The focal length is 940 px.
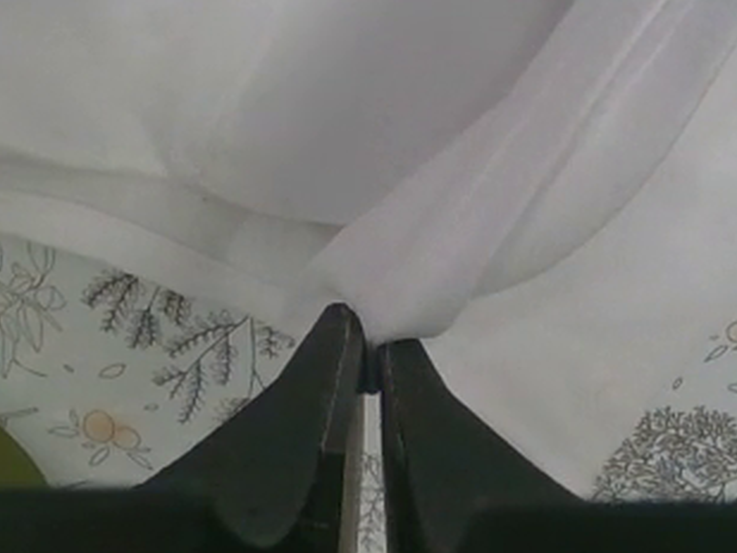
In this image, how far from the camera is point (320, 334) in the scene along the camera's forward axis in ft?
0.426

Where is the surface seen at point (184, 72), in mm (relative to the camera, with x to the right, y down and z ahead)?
(-50, -56, 254)

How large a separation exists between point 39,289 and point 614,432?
0.184m

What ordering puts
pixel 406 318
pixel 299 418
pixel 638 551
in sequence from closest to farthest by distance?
1. pixel 638 551
2. pixel 299 418
3. pixel 406 318

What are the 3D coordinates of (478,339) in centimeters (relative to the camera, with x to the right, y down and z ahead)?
(3.2, 1.8, 27.6)

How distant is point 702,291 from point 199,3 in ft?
0.523

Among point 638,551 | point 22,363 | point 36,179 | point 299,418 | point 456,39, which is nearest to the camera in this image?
point 638,551

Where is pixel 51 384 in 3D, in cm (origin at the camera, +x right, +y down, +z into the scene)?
(-10.5, 3.5, 31.2)

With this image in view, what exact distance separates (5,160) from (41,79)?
0.092ft

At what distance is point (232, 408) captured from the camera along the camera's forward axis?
12.11 inches

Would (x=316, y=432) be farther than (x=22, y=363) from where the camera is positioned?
No

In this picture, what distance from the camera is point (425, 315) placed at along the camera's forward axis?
0.145 meters

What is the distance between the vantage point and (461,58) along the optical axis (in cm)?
24.3

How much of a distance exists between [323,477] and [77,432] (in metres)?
0.256

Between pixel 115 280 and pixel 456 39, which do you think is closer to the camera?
pixel 456 39

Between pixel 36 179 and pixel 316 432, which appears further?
pixel 36 179

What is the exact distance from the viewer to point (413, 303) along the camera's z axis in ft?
0.467

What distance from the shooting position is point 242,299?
0.286m

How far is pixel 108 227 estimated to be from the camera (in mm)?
276

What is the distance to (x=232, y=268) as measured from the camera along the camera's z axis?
0.920 feet

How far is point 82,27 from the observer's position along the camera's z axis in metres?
0.251

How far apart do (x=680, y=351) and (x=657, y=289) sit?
0.084 ft

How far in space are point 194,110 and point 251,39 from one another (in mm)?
27
